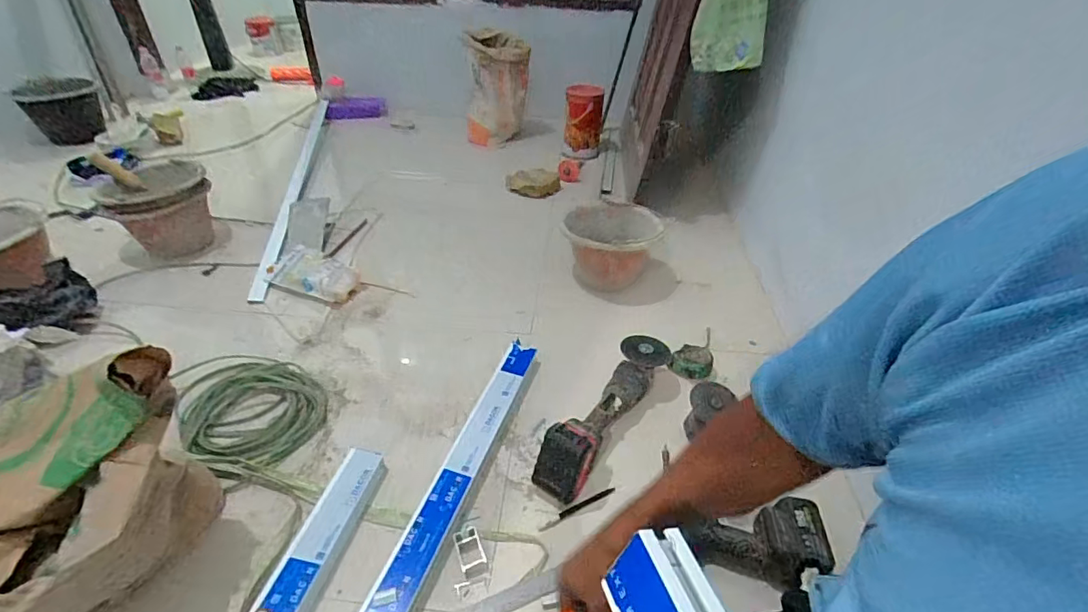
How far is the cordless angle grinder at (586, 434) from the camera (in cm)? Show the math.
Endpoints: (649, 336), (544, 492)
True span ~ 35.4 cm
Span in pixels = sqrt((649 - 544)**2 + (492 - 336)**2) = 188 px
Focal length ~ 500 px
Depth = focal length * true span / span in pixels = 500 * 35.4 / 188 = 94.1 cm
